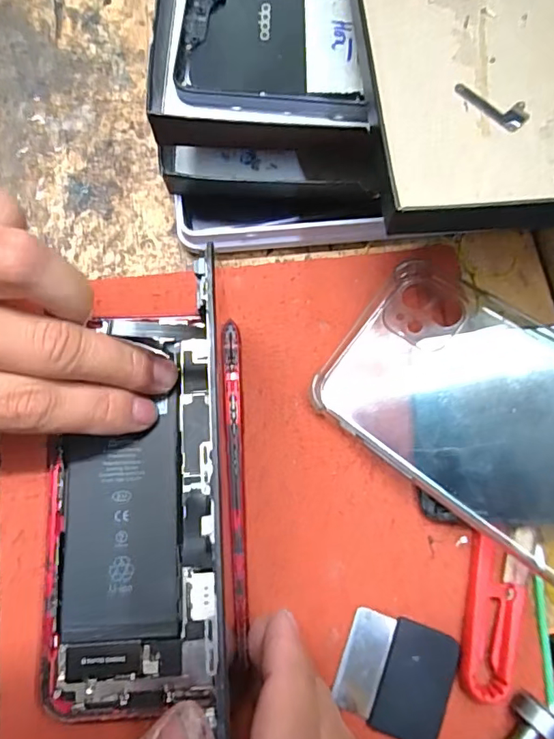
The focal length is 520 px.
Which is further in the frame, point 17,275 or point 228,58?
point 228,58

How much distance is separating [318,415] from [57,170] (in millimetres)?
165

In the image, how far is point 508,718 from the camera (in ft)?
0.644

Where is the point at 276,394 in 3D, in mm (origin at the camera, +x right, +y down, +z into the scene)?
(0, 11, 220)

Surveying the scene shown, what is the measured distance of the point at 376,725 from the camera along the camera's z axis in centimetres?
19.3

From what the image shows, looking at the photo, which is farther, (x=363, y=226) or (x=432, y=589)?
(x=363, y=226)

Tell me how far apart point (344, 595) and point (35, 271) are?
0.529ft

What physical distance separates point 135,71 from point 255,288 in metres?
0.128

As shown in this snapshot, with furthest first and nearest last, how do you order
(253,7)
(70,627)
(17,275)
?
(253,7) > (70,627) > (17,275)

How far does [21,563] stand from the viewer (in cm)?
20.2

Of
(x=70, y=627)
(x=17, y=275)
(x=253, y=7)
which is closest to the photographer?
(x=17, y=275)

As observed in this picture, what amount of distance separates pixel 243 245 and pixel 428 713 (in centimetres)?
20.0

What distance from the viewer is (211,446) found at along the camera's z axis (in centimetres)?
20.8

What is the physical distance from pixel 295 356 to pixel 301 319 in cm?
1.7

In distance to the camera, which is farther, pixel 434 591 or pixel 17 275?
pixel 434 591

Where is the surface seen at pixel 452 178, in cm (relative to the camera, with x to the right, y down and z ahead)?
(6.0, -6.5, 17.7)

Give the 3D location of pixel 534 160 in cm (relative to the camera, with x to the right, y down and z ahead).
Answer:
(8.9, -7.2, 17.8)

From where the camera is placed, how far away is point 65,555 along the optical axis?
0.658 feet

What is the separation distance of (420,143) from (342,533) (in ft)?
0.490

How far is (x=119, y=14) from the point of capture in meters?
0.259

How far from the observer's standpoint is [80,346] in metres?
0.176

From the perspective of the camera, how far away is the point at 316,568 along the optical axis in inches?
8.10

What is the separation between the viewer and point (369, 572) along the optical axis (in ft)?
0.677
